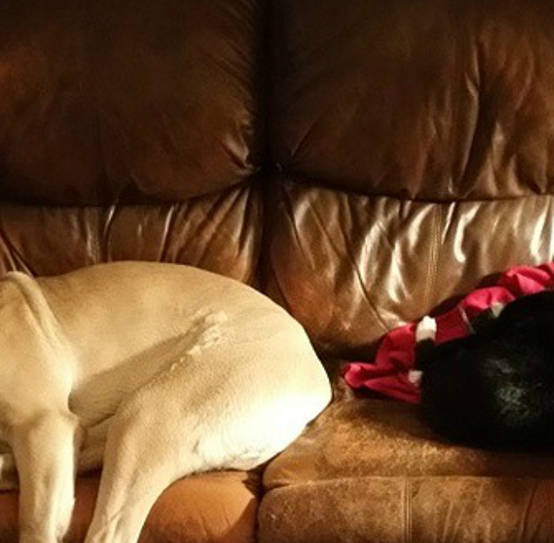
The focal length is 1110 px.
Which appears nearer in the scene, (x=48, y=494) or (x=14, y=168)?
(x=48, y=494)

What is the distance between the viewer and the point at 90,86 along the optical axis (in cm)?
221

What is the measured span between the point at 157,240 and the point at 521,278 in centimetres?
74

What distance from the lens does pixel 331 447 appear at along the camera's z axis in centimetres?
191

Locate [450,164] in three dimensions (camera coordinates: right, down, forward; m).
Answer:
(0.35, -0.22, 2.25)

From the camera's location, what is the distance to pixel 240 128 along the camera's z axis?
2.27 meters

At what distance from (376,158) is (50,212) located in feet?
2.22

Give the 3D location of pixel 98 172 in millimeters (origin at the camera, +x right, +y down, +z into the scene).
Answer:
(-362, -199, 2234)

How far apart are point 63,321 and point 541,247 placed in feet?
3.19

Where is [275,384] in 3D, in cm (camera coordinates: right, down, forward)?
(0, 20, 192)

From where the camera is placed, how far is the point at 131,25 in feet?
7.31

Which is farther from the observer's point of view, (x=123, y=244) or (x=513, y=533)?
(x=123, y=244)

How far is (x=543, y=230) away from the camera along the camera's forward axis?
7.46 feet

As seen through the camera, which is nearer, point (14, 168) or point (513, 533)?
point (513, 533)

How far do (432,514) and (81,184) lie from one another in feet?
3.25

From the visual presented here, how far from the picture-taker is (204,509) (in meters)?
1.75

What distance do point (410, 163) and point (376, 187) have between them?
9 cm

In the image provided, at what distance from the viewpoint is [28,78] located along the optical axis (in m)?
2.21

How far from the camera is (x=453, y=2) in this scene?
224 cm

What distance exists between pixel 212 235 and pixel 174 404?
0.54 m

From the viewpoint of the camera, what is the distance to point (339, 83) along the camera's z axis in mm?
2232
